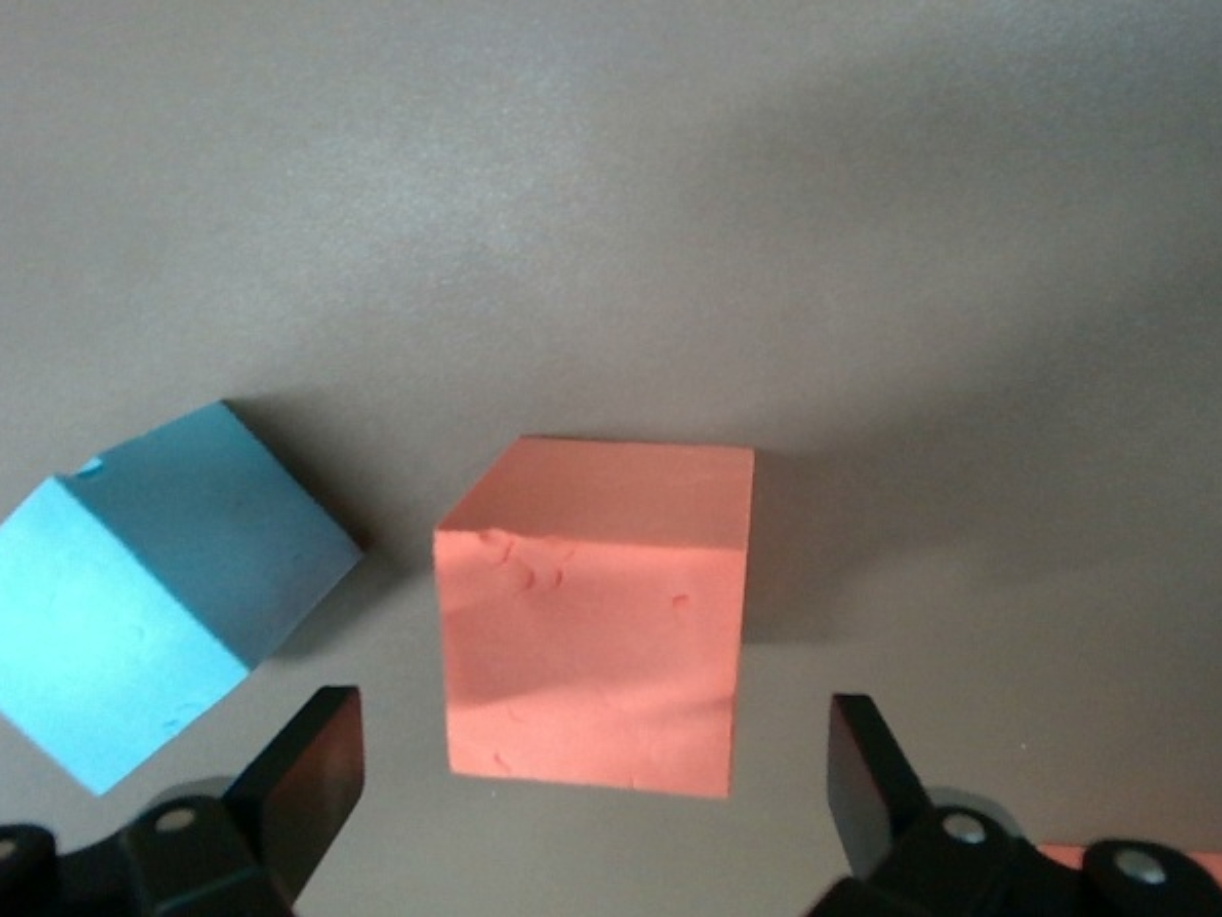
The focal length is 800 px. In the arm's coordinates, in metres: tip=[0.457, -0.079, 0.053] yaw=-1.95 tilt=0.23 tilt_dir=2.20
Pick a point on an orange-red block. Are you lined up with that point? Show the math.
Orange-red block: pixel (597, 620)
Going straight down, the gripper lands at: (597, 730)
Offset right in the image ≈ 0.001 m
Offset up in the image ≈ 0.025 m
Image right, in the arm's axes = (cos(yaw), sin(yaw)) = (cos(-1.95), sin(-1.95)) = (-0.370, -0.929)
Image up, in the arm's axes = (-sin(yaw), cos(yaw)) = (0.929, -0.370)
Move = offset right * image right + offset up * image up = 0.001 * (-0.370, -0.929) + 0.025 * (0.929, -0.370) = (0.023, -0.010) m
New position = tip + move = (0.457, -0.079) + (0.023, -0.010) = (0.480, -0.089) m
Length of the move = sqrt(0.023^2 + (-0.010)^2) = 0.025 m
Lined up (within 0.02 m)? 0.025 >= 0.02, so no
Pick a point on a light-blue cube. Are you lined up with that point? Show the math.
Light-blue cube: pixel (148, 595)
Going straight down, the gripper lands at: (597, 730)
Offset right in the image ≈ -0.097 m
Offset up in the image ≈ 0.026 m
Image right, in the arm's axes = (cos(yaw), sin(yaw)) = (cos(-1.95), sin(-1.95)) = (-0.370, -0.929)
Image up, in the arm's axes = (-sin(yaw), cos(yaw)) = (0.929, -0.370)
Move = offset right * image right + offset up * image up = -0.097 * (-0.370, -0.929) + 0.026 * (0.929, -0.370) = (0.060, 0.080) m
New position = tip + move = (0.457, -0.079) + (0.060, 0.080) = (0.517, 0.001) m
Length of the move = sqrt(0.060^2 + 0.080^2) = 0.100 m
Lined up (within 0.02 m)? 0.100 >= 0.02, so no
